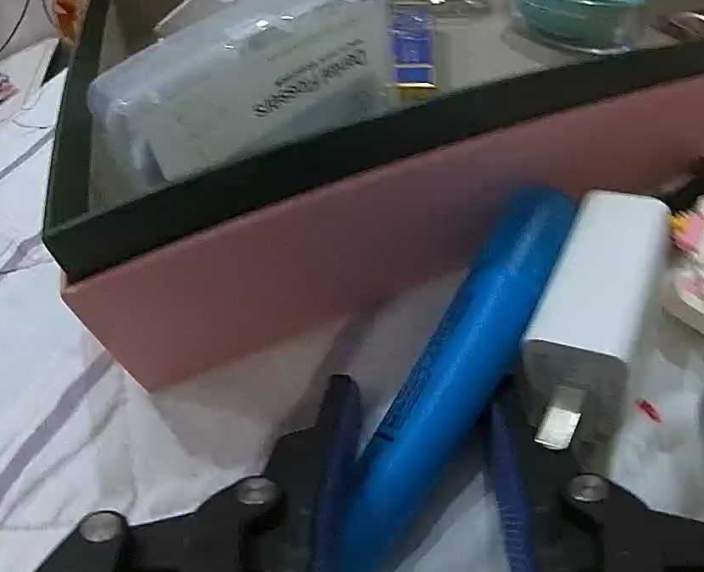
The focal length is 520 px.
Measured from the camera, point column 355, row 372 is 0.13 m away.
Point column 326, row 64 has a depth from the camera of 0.14 m.
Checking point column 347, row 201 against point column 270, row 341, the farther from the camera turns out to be point column 270, row 341.
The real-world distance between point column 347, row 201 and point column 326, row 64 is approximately 0.05 m.
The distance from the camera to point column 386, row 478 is 0.10 m.
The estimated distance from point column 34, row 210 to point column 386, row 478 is 0.18 m.
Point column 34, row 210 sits 0.19 m from the camera.
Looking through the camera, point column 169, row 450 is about 0.12 m away.
